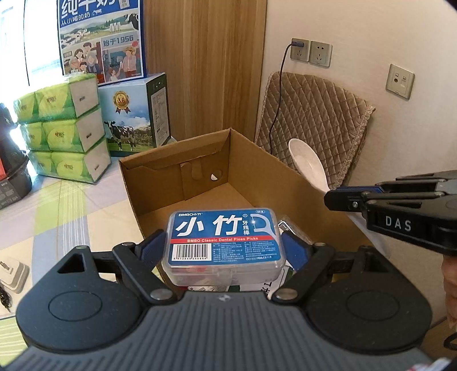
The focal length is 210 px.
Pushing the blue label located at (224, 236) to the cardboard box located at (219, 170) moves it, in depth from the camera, farther
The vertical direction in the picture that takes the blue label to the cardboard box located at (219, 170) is up.
